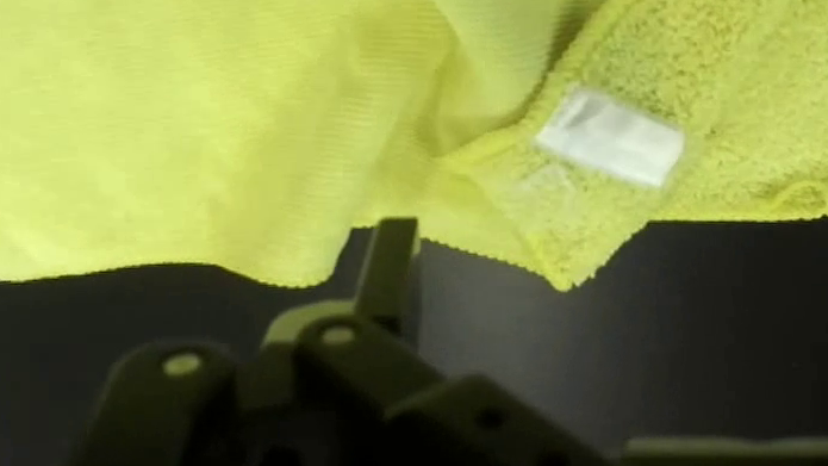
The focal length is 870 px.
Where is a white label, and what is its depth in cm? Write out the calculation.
Location: (601, 134)
Edge pixels: (598, 169), (628, 106)
Apparent size = sqrt((628 - 598)^2 + (169 - 106)^2) = 70 px
Physical size: about 1.8 cm
Depth = focal length * physical size / apparent size = 870 * 1.8 / 70 = 22.4 cm
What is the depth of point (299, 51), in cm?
22.5
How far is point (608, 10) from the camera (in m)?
0.203
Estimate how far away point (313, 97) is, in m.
0.228
